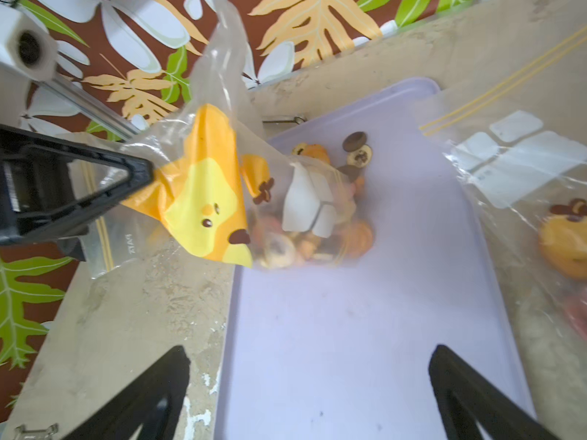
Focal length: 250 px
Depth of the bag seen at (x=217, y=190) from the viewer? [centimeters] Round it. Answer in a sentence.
Measured from the camera, the bag seen at (x=217, y=190) is 16 cm away.

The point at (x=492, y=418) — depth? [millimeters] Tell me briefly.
The point at (x=492, y=418) is at a depth of 62 mm.

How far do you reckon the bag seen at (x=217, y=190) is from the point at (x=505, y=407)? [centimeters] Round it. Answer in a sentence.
The point at (x=505, y=407) lies at a distance from the bag seen at (x=217, y=190) of about 16 cm.

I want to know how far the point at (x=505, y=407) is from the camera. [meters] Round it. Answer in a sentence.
The estimated depth of the point at (x=505, y=407) from the camera is 0.06 m.

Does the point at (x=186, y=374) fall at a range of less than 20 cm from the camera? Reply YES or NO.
YES

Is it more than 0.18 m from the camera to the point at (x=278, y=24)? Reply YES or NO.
YES

